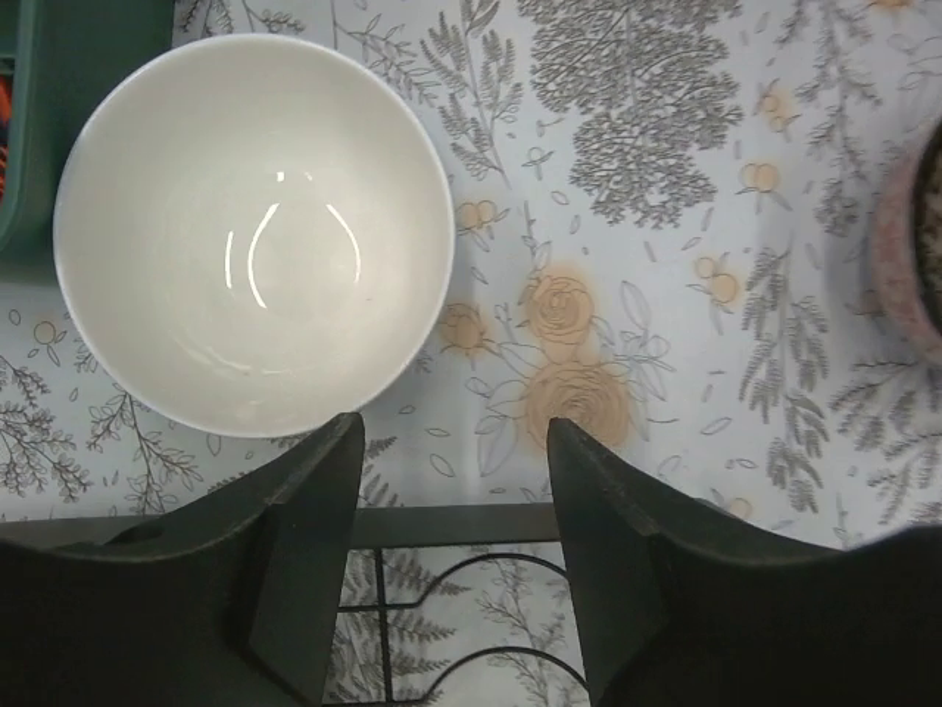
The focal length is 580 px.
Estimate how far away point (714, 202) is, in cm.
23.1
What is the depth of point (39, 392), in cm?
23.1
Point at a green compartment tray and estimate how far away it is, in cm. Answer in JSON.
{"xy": [69, 50], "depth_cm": 16.3}
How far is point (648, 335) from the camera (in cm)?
23.1
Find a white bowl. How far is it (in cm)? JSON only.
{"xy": [253, 227], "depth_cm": 22.9}
